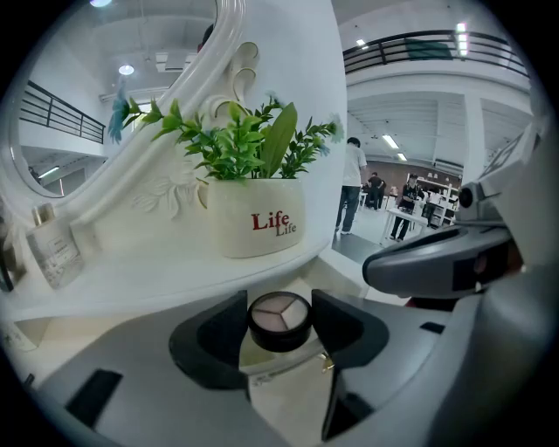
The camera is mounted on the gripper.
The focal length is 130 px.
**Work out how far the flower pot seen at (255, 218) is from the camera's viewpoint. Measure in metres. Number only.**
0.119

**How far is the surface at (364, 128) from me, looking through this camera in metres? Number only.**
2.916

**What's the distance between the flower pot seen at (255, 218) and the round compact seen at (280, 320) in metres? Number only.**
0.085

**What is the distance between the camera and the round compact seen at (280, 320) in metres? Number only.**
0.079

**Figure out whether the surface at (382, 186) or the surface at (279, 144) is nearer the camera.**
surface at (279, 144)

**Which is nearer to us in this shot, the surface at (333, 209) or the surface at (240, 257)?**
surface at (240, 257)

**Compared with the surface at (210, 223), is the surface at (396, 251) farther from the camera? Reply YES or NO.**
NO.

